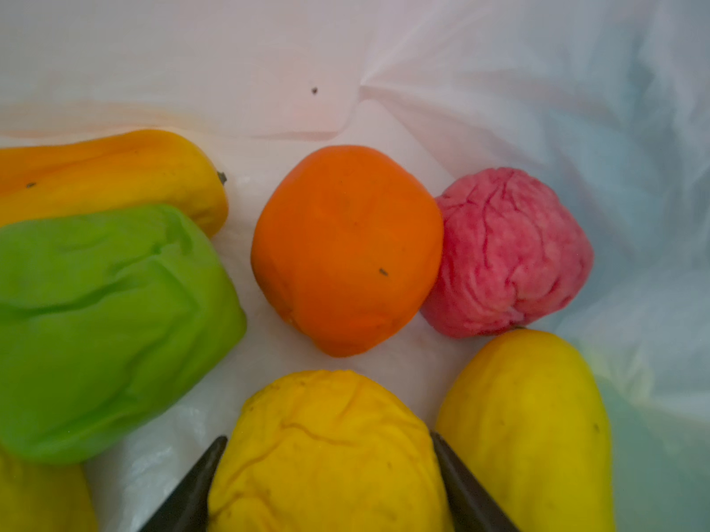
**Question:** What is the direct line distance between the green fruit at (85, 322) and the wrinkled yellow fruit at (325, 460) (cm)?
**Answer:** 6.8 cm

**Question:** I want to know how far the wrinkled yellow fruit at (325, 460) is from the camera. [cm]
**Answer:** It's roughly 6.2 cm from the lens.

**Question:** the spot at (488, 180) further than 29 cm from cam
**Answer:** Nope

